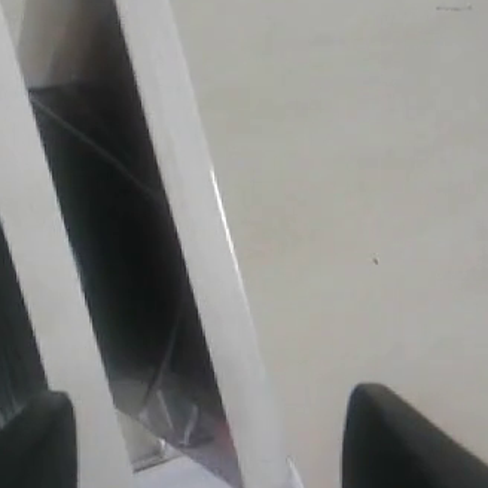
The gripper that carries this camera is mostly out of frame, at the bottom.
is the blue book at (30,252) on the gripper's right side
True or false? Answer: false
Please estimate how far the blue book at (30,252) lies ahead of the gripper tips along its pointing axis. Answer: That'd be 3.7 centimetres.
